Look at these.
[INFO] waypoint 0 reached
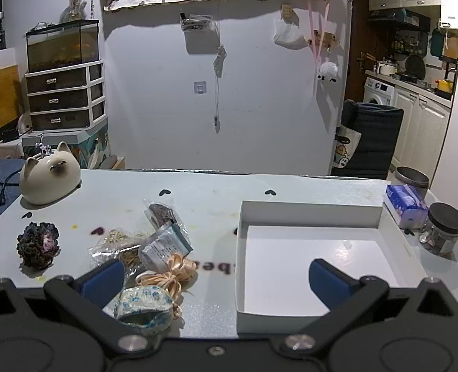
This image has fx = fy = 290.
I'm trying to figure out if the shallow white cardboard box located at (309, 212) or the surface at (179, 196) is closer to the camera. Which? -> the shallow white cardboard box located at (309, 212)
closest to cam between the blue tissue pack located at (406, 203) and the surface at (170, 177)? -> the blue tissue pack located at (406, 203)
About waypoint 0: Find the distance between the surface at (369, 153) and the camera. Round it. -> roughly 145 centimeters
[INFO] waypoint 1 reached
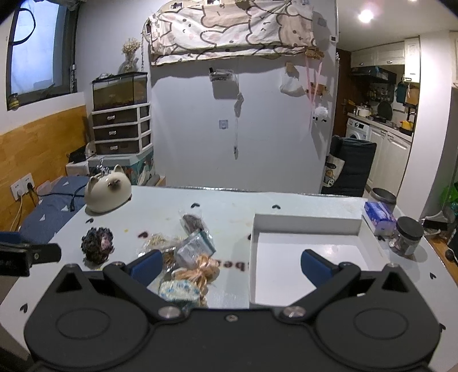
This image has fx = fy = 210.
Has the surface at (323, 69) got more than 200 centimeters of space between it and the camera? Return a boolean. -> false
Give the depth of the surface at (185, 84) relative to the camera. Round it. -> roughly 114 centimeters
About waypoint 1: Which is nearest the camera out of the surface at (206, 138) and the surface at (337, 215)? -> the surface at (337, 215)
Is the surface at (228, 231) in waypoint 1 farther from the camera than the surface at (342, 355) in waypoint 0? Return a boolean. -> true
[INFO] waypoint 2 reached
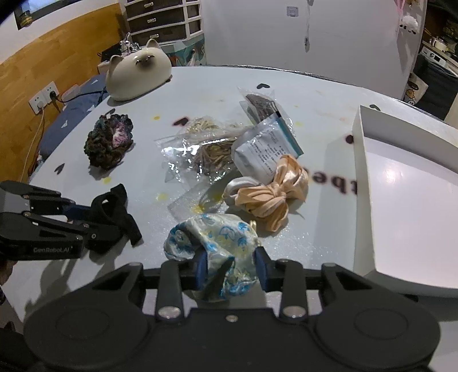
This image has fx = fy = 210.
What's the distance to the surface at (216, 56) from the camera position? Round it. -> roughly 104 centimeters
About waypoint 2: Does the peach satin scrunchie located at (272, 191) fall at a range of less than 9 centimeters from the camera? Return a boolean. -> false
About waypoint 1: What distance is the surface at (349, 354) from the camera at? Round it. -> roughly 3 centimeters
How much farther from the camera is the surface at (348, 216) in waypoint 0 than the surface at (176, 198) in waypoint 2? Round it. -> 32 centimeters
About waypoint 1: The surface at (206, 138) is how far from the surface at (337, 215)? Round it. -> roughly 95 centimeters
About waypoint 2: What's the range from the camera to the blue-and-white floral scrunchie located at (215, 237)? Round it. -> roughly 14 centimeters
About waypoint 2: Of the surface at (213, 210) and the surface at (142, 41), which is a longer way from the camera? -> the surface at (142, 41)
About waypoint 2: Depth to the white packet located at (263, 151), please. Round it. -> roughly 26 centimeters
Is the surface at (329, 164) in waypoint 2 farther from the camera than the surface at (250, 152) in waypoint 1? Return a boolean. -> false
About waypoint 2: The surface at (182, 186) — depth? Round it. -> roughly 27 centimeters
